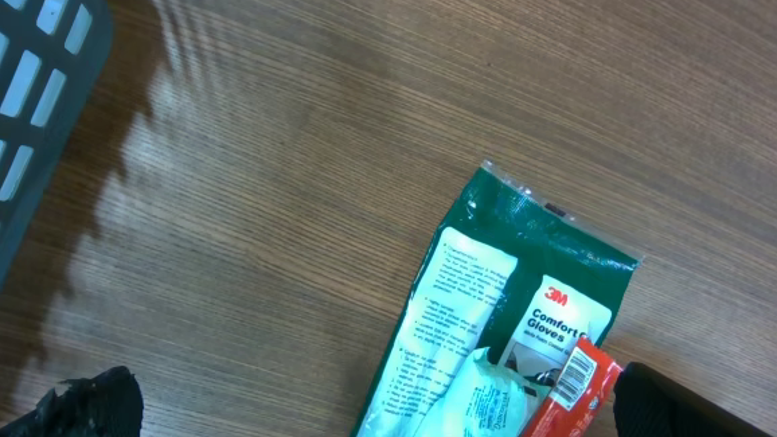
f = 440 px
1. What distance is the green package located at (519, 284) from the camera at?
27.1 cm
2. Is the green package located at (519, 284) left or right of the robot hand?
right
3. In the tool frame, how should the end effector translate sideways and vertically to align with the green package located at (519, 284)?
8.2 cm right and 7.4 cm down
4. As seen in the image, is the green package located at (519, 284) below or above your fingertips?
above
